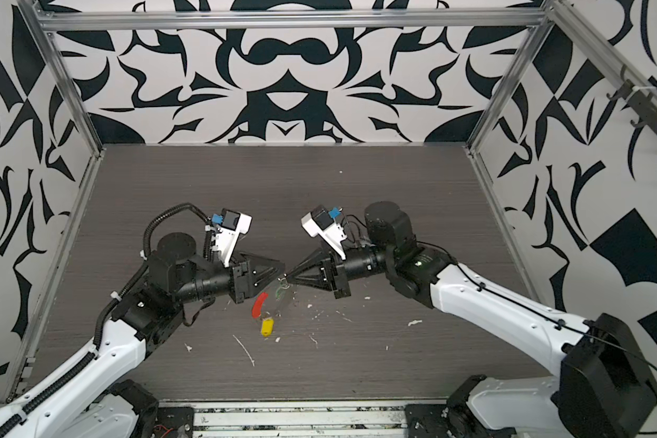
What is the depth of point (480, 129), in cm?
120.1
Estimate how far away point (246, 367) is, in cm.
83.4
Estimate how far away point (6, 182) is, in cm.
86.5
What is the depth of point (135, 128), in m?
1.22
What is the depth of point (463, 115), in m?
1.19
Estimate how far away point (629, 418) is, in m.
0.43
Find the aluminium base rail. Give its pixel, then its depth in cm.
(214, 422), 76.6 cm
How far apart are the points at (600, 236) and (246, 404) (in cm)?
78.1
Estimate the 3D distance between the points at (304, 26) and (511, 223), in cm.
77.8
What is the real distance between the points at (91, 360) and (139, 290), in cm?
13.2
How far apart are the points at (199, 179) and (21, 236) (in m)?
0.47
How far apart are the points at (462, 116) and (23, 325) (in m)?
1.29
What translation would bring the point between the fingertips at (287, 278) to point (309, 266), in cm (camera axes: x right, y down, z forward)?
3.6, -2.5, -2.1
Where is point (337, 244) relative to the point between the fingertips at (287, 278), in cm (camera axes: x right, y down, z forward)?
8.4, -6.3, -2.3
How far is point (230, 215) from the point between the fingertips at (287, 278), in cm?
15.6
